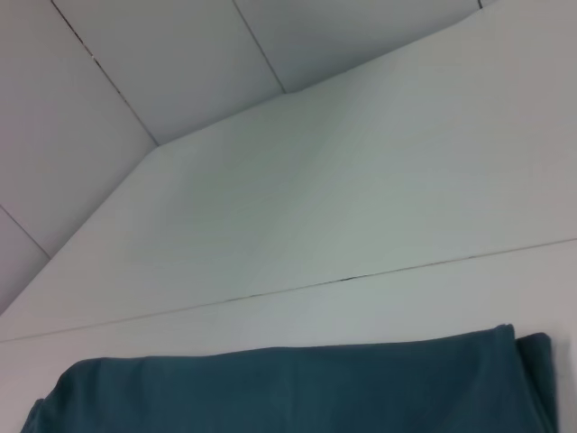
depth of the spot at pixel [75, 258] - 97.2 centimeters.
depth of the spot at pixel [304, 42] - 101.4 centimeters.
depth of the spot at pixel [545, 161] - 49.5 centimeters.
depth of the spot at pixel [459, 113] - 65.2 centimeters.
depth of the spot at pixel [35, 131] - 107.6 centimeters.
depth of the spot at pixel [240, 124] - 109.9 centimeters.
